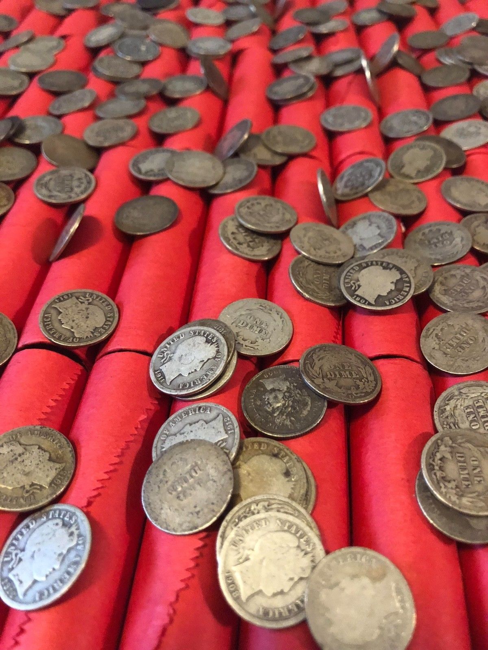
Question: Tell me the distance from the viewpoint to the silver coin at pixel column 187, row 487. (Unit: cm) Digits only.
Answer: 10.2

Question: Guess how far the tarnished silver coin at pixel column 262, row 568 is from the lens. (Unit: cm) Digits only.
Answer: 9.5

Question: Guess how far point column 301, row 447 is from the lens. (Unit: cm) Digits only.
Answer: 11.1

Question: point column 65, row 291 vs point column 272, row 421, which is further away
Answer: point column 65, row 291

